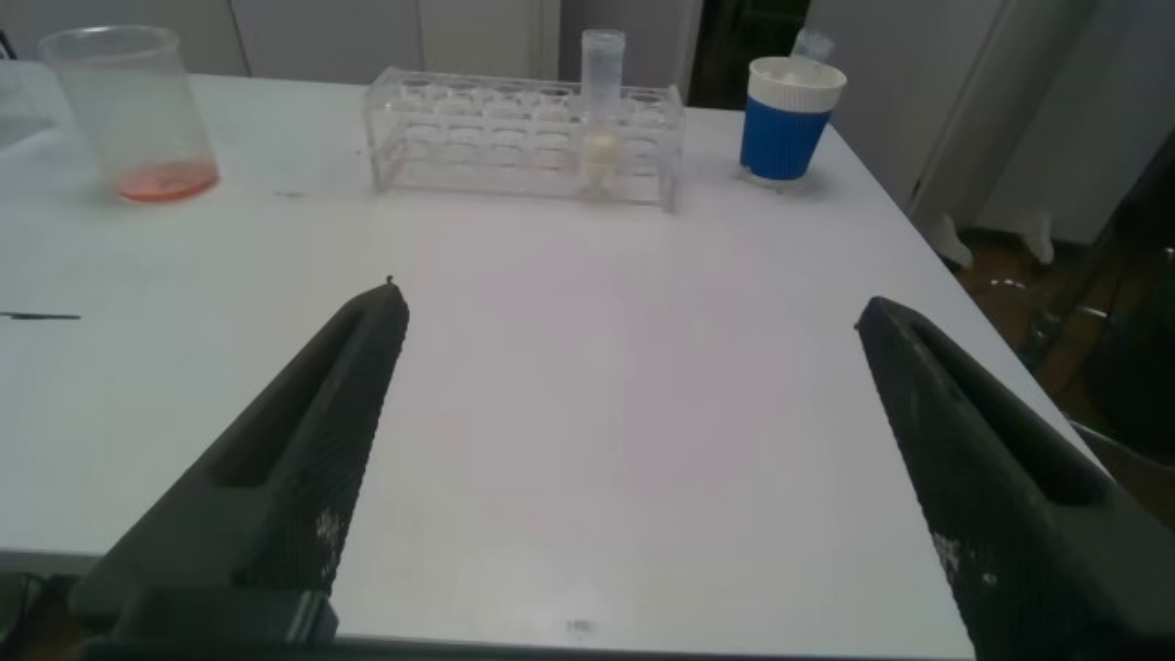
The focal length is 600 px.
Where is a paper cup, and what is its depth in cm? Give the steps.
Position in the image: (790, 100)
Endpoints: (746, 117), (824, 126)
Apparent span = √((824 − 746)² + (126 − 117)²) = 79 px
Physical span ≈ 6.3 cm
Distance = focal length × physical span ÷ apparent span = 600 × 6.3 ÷ 79 = 47.8 cm
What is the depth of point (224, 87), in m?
0.62
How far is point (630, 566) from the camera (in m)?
0.24
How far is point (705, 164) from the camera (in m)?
0.55
